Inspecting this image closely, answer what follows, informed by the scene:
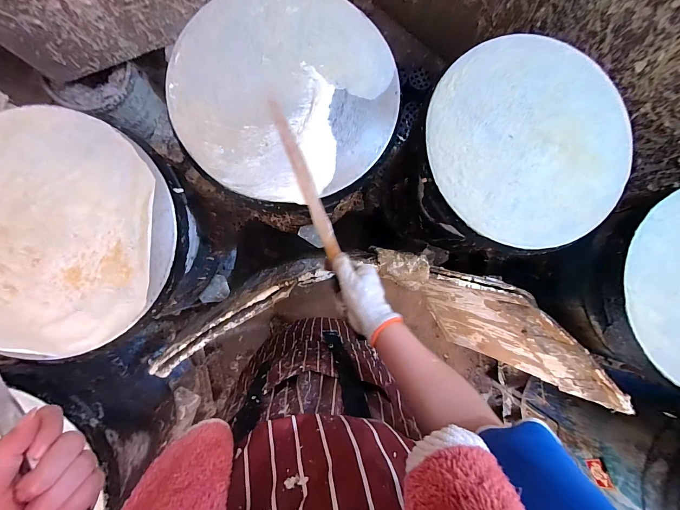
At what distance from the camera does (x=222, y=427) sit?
0.299 m

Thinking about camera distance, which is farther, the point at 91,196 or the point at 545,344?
the point at 545,344

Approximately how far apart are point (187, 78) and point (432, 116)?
1.369 feet

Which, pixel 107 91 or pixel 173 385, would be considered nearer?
pixel 173 385

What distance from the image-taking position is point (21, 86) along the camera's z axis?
1334 mm

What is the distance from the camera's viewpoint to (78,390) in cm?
52.0

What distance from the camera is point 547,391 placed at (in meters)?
0.936

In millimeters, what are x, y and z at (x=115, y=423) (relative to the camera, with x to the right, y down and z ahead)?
(-412, 308, 559)

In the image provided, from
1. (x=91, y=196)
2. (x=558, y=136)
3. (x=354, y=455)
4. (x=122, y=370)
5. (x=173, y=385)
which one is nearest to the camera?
(x=354, y=455)

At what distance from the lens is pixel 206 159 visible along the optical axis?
0.500 m

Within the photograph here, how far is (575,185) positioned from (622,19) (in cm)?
71.2

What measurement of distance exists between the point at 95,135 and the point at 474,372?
156.1cm

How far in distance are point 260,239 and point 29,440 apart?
1148 millimetres

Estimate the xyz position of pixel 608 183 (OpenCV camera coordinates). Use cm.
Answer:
(49.3, -13.1, 56.0)

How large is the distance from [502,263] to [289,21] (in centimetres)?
84.5

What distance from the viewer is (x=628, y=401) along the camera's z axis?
0.645 m

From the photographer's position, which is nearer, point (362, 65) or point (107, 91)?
point (362, 65)

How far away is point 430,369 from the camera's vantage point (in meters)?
0.393

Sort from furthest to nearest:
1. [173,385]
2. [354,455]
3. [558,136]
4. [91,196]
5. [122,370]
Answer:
[173,385] > [122,370] > [558,136] > [91,196] > [354,455]

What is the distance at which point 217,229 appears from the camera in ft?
2.444

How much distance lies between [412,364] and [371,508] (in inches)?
8.77

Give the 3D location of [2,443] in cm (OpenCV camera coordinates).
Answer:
(-24.2, 13.5, 21.9)

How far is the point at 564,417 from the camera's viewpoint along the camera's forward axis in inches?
33.93
